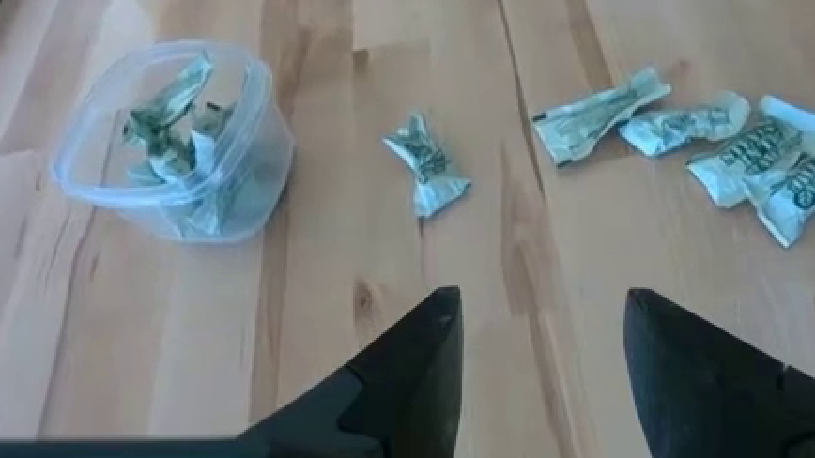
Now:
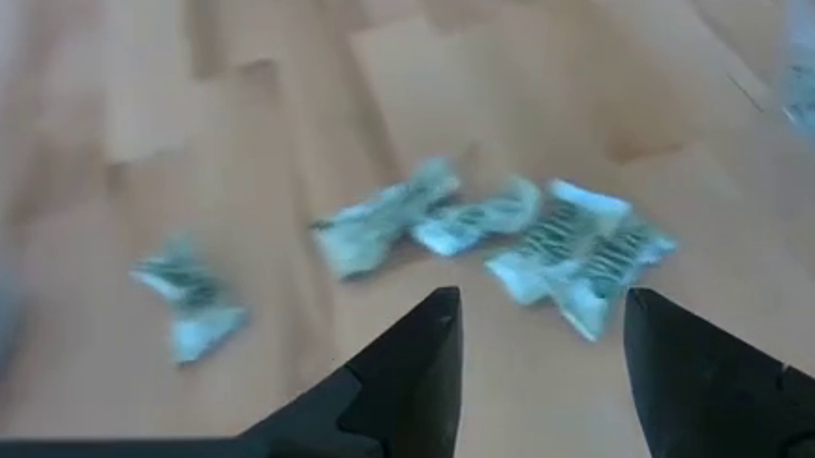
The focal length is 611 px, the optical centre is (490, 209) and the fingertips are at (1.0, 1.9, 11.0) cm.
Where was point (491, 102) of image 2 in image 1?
[703, 18]
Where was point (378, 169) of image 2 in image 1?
[590, 72]
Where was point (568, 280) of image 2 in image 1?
[770, 189]
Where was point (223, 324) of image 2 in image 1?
[453, 191]
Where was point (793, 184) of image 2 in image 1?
out of view
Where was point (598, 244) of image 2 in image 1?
[803, 159]
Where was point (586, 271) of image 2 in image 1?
[790, 182]
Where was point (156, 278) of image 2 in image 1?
[399, 147]
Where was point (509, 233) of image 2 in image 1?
[715, 141]
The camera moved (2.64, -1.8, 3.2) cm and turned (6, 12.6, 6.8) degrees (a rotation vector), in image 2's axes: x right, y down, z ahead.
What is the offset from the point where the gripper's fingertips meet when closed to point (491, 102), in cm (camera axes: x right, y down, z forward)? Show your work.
Same point in image 1: (703, 18)
Lens distortion: small
Corrected for the turn = (703, 18) rotated by (-6, -12.6, -6.8) degrees = (539, 79)
Parallax in x = 539 - 491 = 48 px
Pixels from centre = 539 - 490 = 49 px
Depth = (focal length × move right - pixels from centre × move ahead) / parallax = (611 × 2.64 - 49 × 3.2) / 48 = (1613.04 - 156.8) / 48 = 1456.24 / 48 = 30.3 cm
Right of the camera = (x - centre x) × depth / focal length = (491 - 490) × 30.3 / 611 = 0.0 cm
Down from the camera = (y - centre y) × depth / focal length = (102 - 209) × 30.3 / 611 = -5.3 cm
From the fingertips = (right, down, depth) - fingertips = (0.0, -5.3, 30.3) - (1.0, 1.9, 11.0) = (-1.0, -7.2, 19.3) cm
Between the fingers? no
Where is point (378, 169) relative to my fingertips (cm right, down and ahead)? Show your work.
Same point in image 1: (590, 72)
Lens distortion: small
Corrected for the turn = (590, 72) rotated by (-6, -12.6, -6.8) degrees = (442, 136)
Parallax in x = 442 - 378 = 64 px
Pixels from centre = 442 - 490 = -48 px
Depth = (focal length × move right - pixels from centre × move ahead) / parallax = (611 × 2.64 - (-48) × 3.2) / 64 = (1613.04 - (-153.6)) / 64 = 1766.64 / 64 = 27.6 cm
Right of the camera = (x - centre x) × depth / focal length = (378 - 490) × 27.6 / 611 = -5.1 cm
Down from the camera = (y - centre y) × depth / focal length = (169 - 209) × 27.6 / 611 = -1.8 cm
From the fingertips = (right, down, depth) - fingertips = (-5.1, -1.8, 27.6) - (1.0, 1.9, 11.0) = (-6.1, -3.7, 16.6) cm
Between the fingers? no
